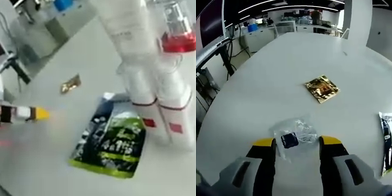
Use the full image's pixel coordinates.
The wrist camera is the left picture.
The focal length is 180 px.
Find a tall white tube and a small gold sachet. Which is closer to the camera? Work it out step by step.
Tall white tube: pixel (126, 20), depth: about 15.9 cm
Small gold sachet: pixel (71, 83), depth: about 49.6 cm
Depths: 15.9 < 49.6
Closer to the camera: tall white tube
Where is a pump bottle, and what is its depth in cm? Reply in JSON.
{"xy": [183, 52], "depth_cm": 14.1}
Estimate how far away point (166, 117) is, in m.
0.169
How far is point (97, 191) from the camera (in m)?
0.215
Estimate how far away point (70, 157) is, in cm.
28.6
